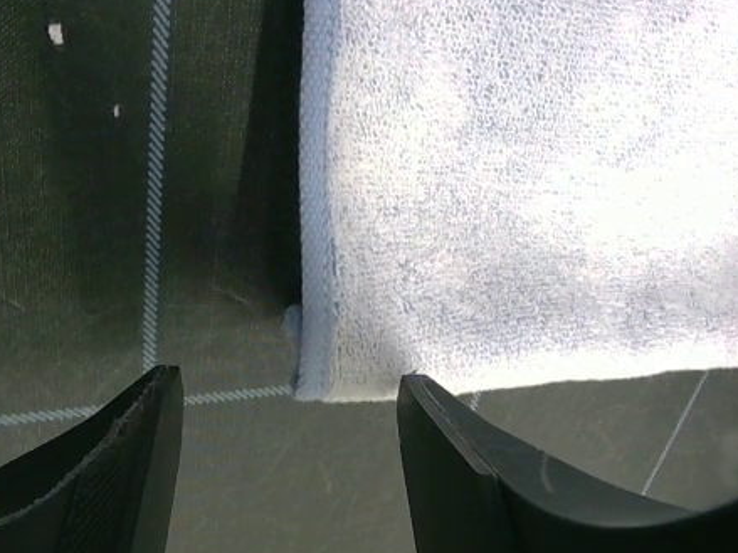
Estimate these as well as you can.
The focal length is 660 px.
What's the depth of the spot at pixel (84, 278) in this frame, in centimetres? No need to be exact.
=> approx. 14 centimeters
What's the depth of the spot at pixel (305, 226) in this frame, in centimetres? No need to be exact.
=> approx. 15 centimeters
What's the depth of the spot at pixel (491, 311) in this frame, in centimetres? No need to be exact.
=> approx. 19 centimeters
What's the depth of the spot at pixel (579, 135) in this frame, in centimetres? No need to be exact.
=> approx. 18 centimeters
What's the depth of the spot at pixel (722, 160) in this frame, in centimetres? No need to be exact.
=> approx. 21 centimeters
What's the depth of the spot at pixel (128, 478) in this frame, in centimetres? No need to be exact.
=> approx. 10 centimeters
